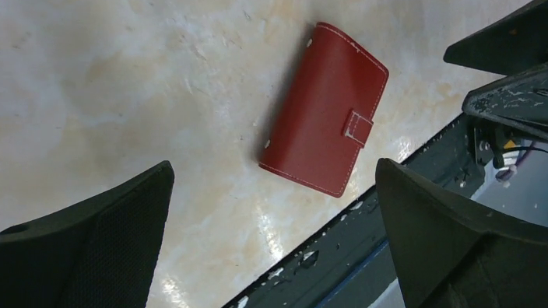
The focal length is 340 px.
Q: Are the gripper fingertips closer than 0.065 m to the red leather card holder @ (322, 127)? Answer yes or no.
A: no
